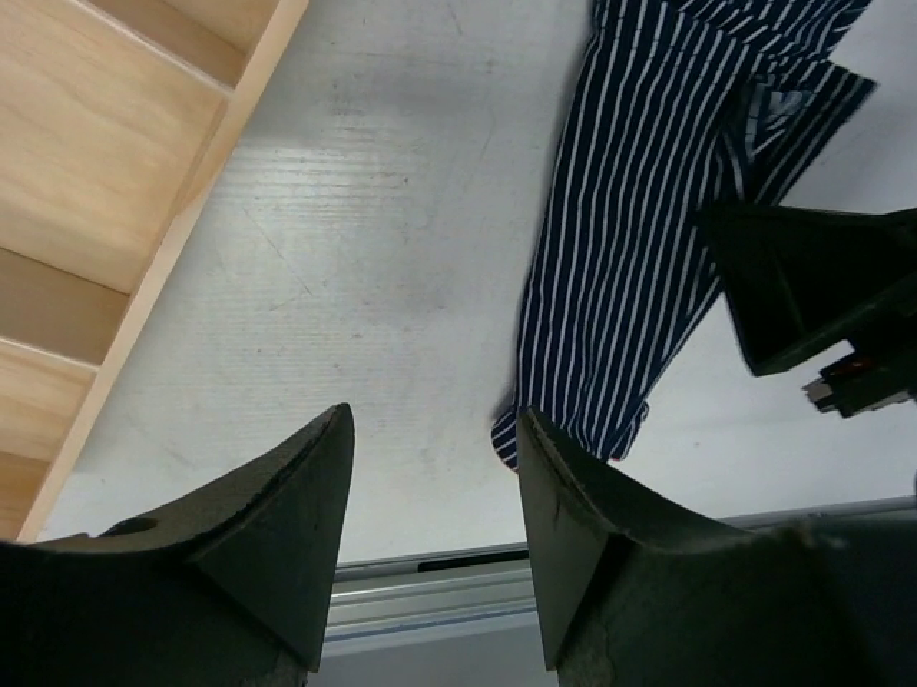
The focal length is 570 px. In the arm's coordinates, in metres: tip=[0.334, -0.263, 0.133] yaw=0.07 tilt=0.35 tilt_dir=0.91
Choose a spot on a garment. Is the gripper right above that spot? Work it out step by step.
Garment: at (708, 100)
Where the gripper would land: (382, 232)
Error right in the image ≈ 0.137 m
Error up in the image ≈ 0.050 m
Image right, in the arm's axes = (cos(yaw), sin(yaw)) = (cos(0.07), sin(0.07)) = (0.998, 0.070)
Image up, in the arm's axes = (-sin(yaw), cos(yaw)) = (-0.070, 0.998)
Move = error right × image right + error up × image up = 0.137 × (0.998, 0.070) + 0.050 × (-0.070, 0.998) = (0.133, 0.059) m
Target = tip + move = (0.334, -0.263) + (0.133, 0.059) = (0.467, -0.204) m
Length of the move = √(0.133² + 0.059²) = 0.145 m
Lined up (within 0.02 m)? 0.145 ≥ 0.02, so no
